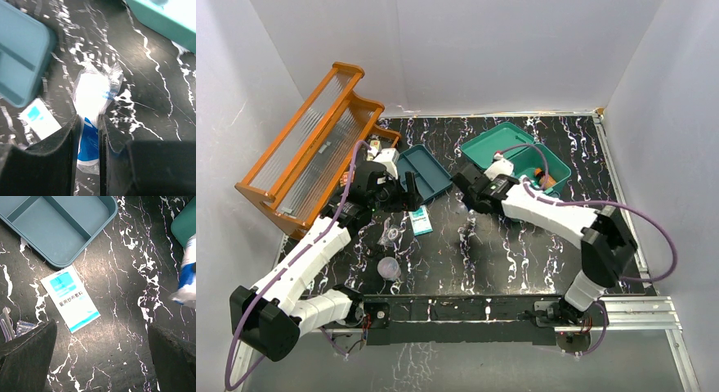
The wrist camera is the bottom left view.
Where does the white-and-teal packet at column 70, row 300 sit, left or right, with respect to the gripper?
left
What's the remaining forward stroke to the white-and-teal packet at column 70, row 300, in centimetres? Leave out the unit.
11.7
